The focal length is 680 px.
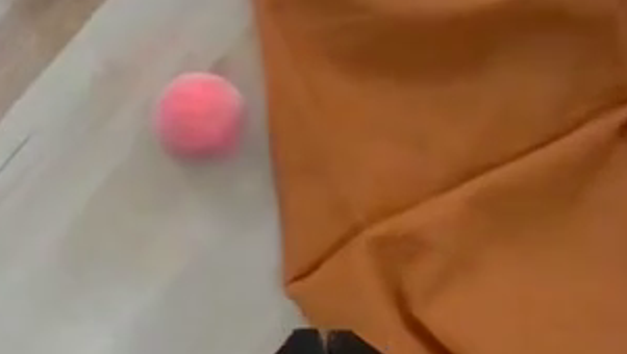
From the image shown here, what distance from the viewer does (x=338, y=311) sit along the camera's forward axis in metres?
0.26

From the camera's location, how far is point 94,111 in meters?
0.26

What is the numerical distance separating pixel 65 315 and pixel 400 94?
162 millimetres

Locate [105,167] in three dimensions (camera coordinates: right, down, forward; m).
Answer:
(-0.082, -0.004, 0.263)

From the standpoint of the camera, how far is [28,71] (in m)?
0.25

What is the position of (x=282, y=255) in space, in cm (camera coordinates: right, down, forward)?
(-1.3, 3.3, 27.8)

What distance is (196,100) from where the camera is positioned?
0.25m

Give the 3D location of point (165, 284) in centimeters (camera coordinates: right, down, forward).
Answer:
(-6.2, 4.5, 27.4)

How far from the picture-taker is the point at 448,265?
0.851 ft

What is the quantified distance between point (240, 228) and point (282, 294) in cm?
3.4

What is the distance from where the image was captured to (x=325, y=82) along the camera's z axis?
259mm

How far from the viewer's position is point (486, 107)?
0.27 metres

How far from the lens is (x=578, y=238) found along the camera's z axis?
0.879 feet

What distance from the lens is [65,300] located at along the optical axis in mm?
270

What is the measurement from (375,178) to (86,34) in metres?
0.12

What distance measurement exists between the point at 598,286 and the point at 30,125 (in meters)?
0.23

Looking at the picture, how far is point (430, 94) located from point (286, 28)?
6.0 cm

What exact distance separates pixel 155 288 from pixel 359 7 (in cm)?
13.6
